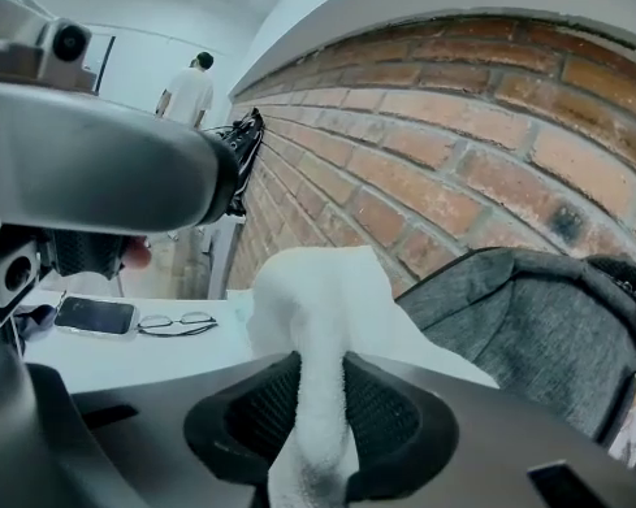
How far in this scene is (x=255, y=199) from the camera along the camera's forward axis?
0.722 meters

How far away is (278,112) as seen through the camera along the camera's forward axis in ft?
2.255

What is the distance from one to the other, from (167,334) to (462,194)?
0.484m

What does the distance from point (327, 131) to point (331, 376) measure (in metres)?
0.456

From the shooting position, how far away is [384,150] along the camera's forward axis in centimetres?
27.2

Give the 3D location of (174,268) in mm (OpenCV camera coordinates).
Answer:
(-1069, 103, 1289)

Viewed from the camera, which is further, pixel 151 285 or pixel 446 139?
pixel 151 285

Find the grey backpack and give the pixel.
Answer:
[554, 326]

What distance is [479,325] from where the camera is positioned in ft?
0.308

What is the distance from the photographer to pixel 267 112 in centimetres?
82.9

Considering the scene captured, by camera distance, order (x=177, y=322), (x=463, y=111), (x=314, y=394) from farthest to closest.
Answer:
1. (x=177, y=322)
2. (x=463, y=111)
3. (x=314, y=394)

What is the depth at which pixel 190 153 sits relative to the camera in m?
0.032

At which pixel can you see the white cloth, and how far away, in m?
(312,294), 0.112 m

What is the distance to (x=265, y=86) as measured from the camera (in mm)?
986

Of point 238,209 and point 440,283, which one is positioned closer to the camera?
point 440,283

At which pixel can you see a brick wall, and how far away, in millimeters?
(487,143), 157 millimeters

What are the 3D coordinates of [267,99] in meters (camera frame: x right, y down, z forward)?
(-0.274, -0.827, 0.883)

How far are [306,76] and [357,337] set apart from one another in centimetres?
79.6

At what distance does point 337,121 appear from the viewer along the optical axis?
37.4cm

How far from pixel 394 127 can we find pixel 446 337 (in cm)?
29.2
